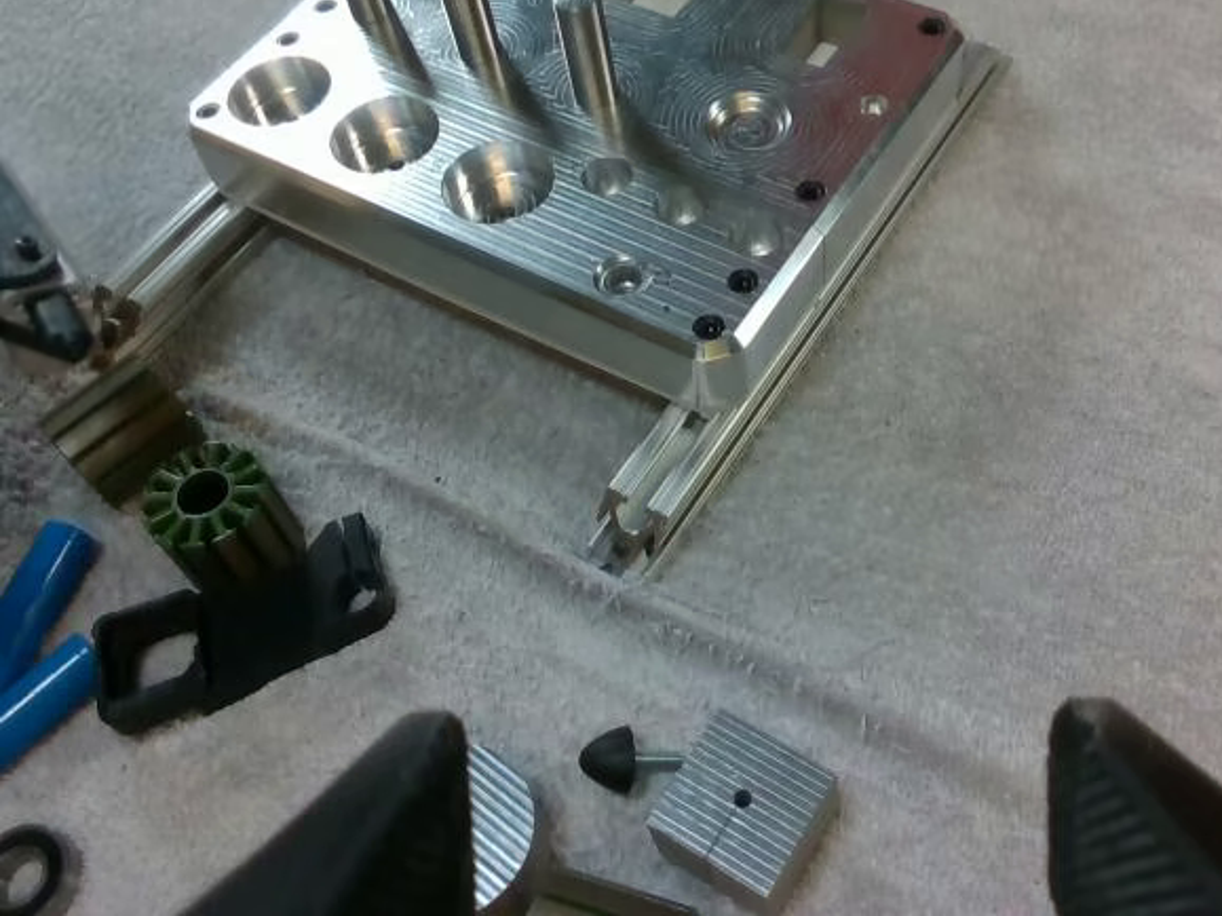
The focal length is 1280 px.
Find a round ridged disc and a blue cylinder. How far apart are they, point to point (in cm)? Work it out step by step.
Round ridged disc: at (214, 509), depth ≈ 42.2 cm
Blue cylinder: at (58, 684), depth ≈ 41.0 cm
Gap across the image ≈ 7.1 cm
Depth gap = 42.2 - 41.0 = 1.2 cm
Distance = sqrt(gap across the image^2 + depth gap^2) = sqrt(7.1^2 + 1.2^2) = 7.2 cm
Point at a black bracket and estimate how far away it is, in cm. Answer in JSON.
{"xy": [260, 632], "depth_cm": 41.6}
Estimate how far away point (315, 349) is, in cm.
49.8
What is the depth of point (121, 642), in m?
0.42
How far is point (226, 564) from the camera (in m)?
0.42
